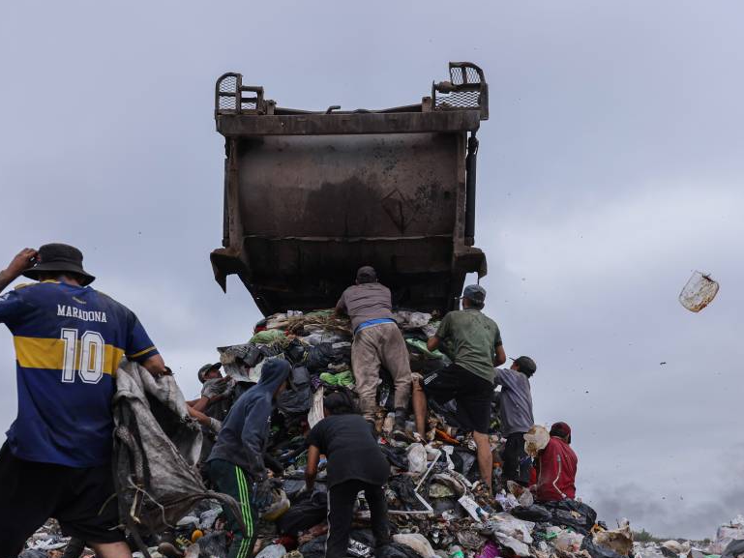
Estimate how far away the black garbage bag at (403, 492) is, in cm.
488.3
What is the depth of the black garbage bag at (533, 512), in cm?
539.8
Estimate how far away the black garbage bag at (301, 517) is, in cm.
435.2
